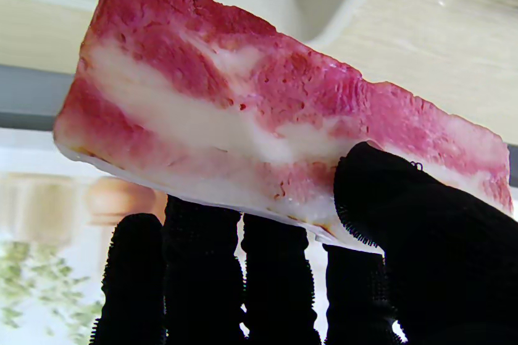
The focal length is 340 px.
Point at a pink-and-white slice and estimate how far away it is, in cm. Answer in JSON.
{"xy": [234, 108], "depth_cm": 9.1}
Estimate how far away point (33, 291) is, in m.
0.358
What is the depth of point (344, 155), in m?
0.103
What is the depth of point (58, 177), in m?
0.390
